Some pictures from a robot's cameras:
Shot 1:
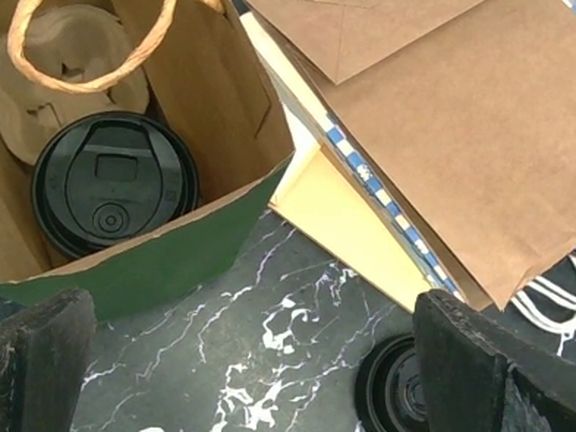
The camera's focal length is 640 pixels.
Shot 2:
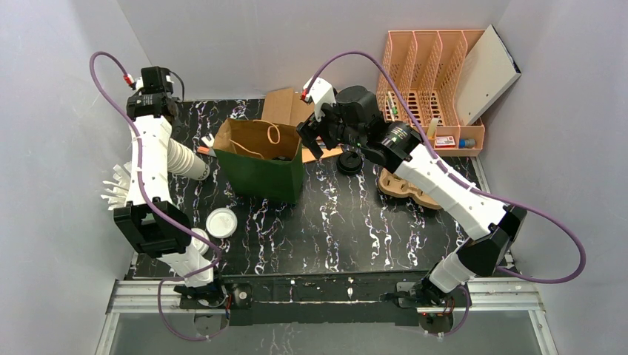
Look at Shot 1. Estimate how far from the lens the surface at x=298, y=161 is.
49.3 centimetres
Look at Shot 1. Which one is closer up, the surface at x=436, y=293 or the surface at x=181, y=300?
the surface at x=436, y=293
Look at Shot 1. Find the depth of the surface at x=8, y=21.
41.9 centimetres
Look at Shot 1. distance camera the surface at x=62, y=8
44.2 centimetres
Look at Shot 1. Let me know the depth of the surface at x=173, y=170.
34.1 centimetres
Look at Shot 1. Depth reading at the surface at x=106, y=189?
34.2 centimetres
